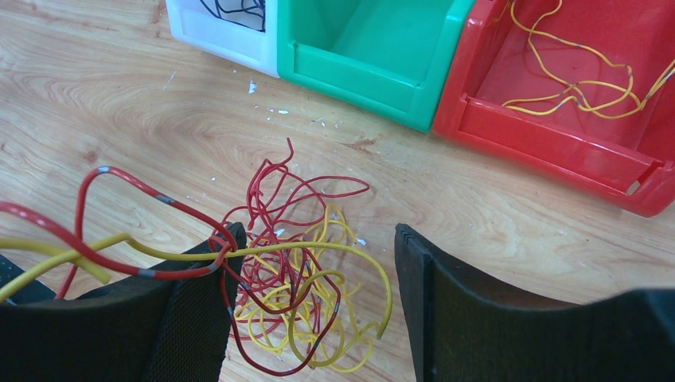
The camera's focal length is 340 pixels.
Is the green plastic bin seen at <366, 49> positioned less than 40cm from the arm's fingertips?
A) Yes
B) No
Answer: A)
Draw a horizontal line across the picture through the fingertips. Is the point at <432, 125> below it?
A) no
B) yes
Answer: A)
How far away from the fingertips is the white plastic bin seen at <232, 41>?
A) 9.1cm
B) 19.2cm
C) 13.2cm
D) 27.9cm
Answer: B)
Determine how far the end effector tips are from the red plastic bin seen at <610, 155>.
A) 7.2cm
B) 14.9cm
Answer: B)
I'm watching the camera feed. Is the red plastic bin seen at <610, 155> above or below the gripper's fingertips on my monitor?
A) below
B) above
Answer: B)
